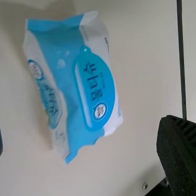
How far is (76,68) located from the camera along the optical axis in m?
0.177

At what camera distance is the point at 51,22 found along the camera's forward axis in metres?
0.181

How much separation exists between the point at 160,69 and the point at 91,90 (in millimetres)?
212

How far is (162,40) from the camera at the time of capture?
357 millimetres

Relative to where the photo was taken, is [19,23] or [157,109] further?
[157,109]

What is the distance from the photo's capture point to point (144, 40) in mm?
327

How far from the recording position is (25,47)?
0.623ft

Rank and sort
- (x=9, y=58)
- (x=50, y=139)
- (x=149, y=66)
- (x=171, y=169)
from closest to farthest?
(x=171, y=169)
(x=9, y=58)
(x=50, y=139)
(x=149, y=66)

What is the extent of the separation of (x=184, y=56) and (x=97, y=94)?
284 millimetres

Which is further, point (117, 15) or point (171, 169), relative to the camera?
point (117, 15)

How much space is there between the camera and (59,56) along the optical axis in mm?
171

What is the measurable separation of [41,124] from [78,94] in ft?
0.237

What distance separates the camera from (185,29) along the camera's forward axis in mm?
400

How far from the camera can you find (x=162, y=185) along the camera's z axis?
407 millimetres

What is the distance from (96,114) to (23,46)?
90 millimetres

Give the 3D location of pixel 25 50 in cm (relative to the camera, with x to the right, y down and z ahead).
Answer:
(-6.5, -4.2, 19.1)

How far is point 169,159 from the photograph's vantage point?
3.92 inches

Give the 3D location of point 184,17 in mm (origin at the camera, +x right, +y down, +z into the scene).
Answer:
(158, -147, 393)

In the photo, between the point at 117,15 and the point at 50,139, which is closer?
the point at 50,139

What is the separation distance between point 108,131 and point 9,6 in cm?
15.2

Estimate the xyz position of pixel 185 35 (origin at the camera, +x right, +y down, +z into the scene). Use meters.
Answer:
(0.163, -0.117, 0.402)

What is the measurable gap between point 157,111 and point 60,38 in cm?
24.9

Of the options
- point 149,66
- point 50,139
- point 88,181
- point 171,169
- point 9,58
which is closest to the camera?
point 171,169
